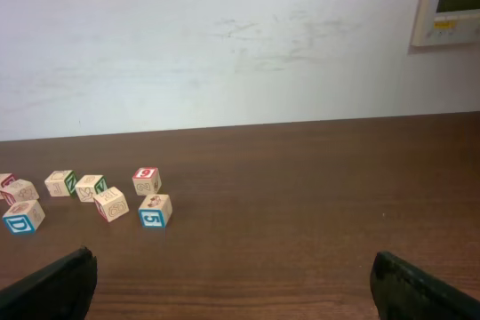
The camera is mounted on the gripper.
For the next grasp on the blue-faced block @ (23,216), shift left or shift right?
left
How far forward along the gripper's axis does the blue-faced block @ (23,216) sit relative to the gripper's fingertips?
22.6 cm
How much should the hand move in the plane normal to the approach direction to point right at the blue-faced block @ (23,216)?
26.7 cm left, 14.6 cm down
